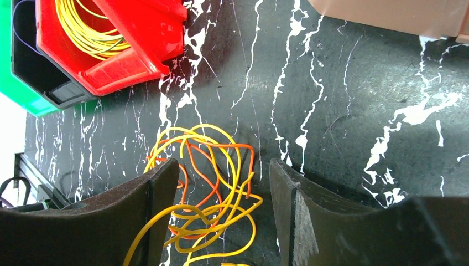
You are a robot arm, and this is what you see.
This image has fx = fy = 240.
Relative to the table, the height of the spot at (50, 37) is 7 cm.
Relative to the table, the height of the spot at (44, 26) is 8 cm.
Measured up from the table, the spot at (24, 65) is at 7 cm.
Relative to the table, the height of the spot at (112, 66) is 4 cm.
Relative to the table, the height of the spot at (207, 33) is 0 cm.
